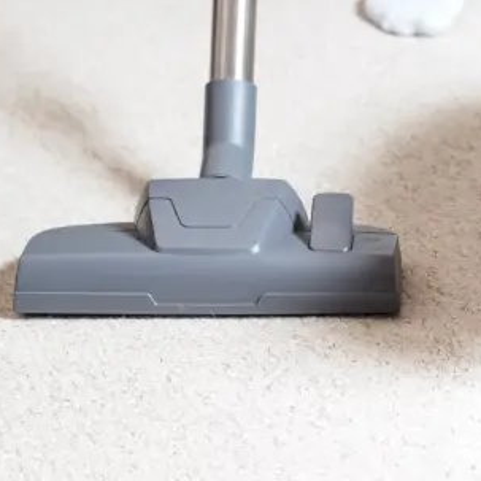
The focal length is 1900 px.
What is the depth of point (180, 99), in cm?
158.6
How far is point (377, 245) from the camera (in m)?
1.347
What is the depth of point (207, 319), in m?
1.351
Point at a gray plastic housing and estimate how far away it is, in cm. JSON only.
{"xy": [215, 257], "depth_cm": 132.0}
